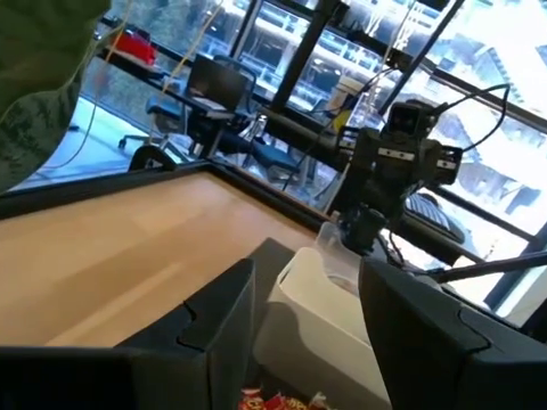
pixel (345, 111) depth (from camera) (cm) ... 137
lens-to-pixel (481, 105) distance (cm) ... 307
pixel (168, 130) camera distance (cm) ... 291
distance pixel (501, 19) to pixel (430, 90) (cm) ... 74
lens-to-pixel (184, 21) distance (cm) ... 333
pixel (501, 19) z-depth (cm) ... 306
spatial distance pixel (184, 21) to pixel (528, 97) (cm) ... 304
